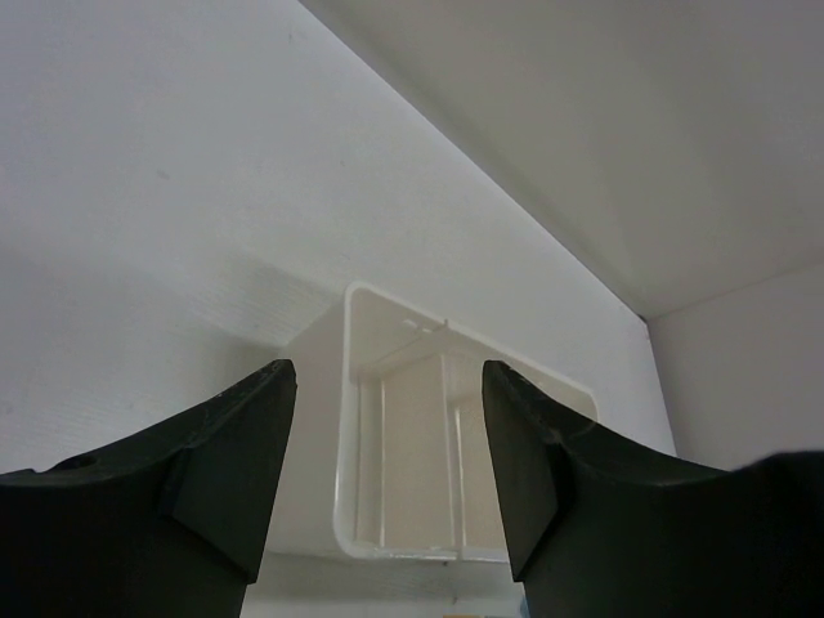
<question>How far does the hand need to go straight ahead to be even with the tray at (388, 308)? A rough figure will do.</question>
<answer>113mm.</answer>
<question>The tray at (388, 308) sideways from the fingers: how far? A rough figure will do.</question>
<answer>Left by 10mm.</answer>
